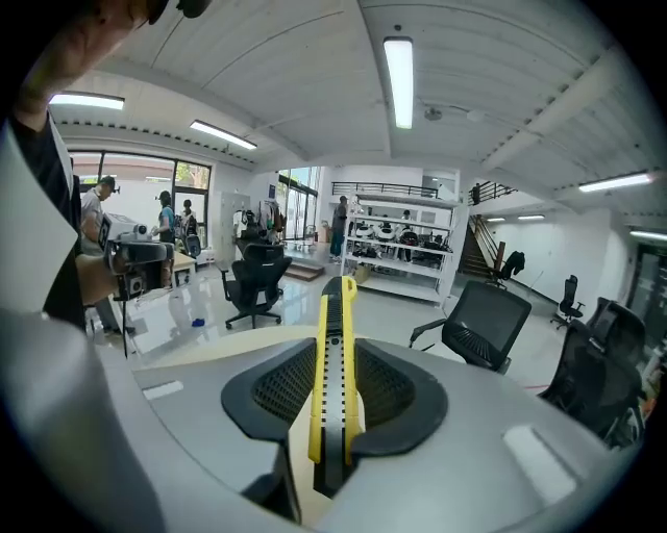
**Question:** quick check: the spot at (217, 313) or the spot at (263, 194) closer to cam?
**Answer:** The spot at (217, 313)

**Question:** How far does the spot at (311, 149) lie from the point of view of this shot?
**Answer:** 308 centimetres

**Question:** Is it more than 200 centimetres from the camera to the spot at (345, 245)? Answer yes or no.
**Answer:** Yes

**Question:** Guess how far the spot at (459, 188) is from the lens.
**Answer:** 243 centimetres

